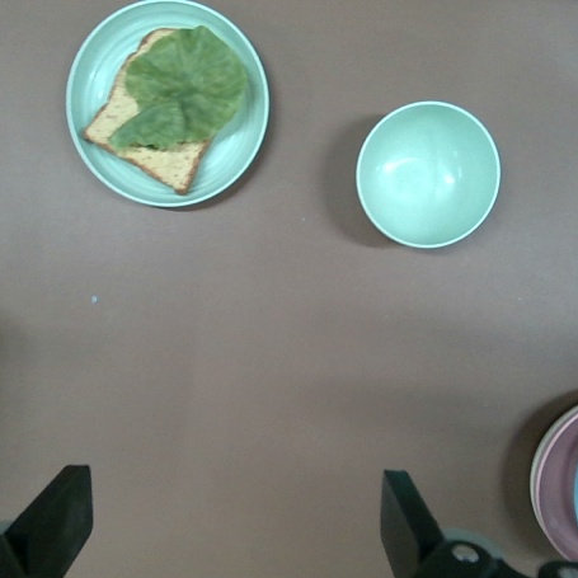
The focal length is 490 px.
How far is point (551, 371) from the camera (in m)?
0.53
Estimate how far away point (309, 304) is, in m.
0.52
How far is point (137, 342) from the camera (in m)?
0.53
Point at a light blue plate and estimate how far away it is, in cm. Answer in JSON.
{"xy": [118, 34], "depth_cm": 48.4}
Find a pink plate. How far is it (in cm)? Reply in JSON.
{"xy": [562, 447], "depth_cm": 48.9}
